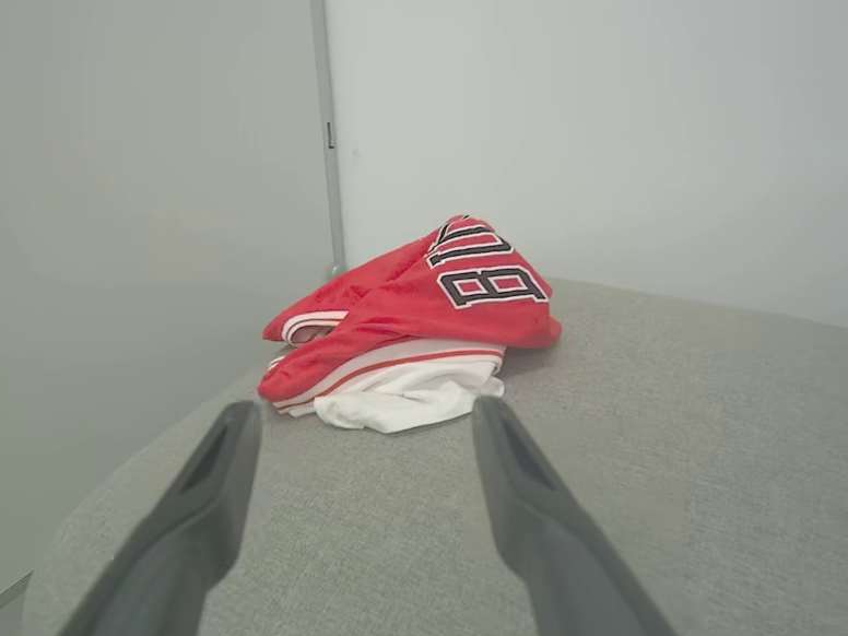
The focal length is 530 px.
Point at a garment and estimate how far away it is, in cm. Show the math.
Pixel: (400, 334)
Opposite edges: (277, 408), (537, 275)
Apparent span = sqrt((537 - 277)**2 + (408 - 275)**2) = 292 px
Real span ~ 19.8 cm
Distance = focal length * real span / apparent span = 530 * 19.8 / 292 = 35.9 cm
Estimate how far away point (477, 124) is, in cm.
73.4
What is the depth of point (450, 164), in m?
0.779
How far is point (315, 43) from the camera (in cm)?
76.8
